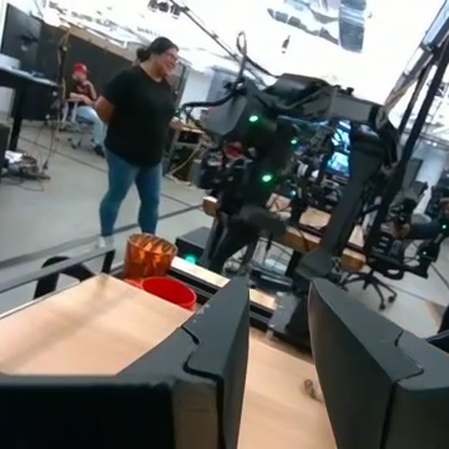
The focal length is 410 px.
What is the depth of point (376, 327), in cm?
7.6
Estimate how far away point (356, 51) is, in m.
4.83
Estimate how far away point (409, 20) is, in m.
4.59
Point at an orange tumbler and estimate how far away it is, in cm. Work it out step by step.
Pixel: (150, 250)
Endpoints: (125, 256), (173, 256)
Apparent size = 173 − 125 = 48 px
Physical size ≈ 8.6 cm
Depth = focal length × physical size ÷ apparent size = 410 × 8.6 ÷ 48 = 73.5 cm
